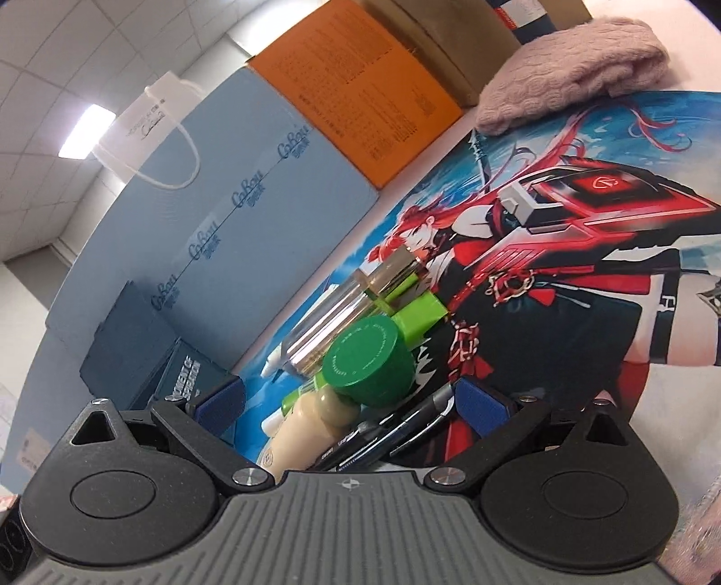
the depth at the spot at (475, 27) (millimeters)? approximately 353 mm
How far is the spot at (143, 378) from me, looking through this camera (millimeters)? approximately 362 mm
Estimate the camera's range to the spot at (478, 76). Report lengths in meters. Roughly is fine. approximately 0.39 m
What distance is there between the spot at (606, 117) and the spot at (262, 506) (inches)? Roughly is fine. approximately 13 in
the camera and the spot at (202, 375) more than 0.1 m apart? yes
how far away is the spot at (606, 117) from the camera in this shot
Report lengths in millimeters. approximately 184 mm
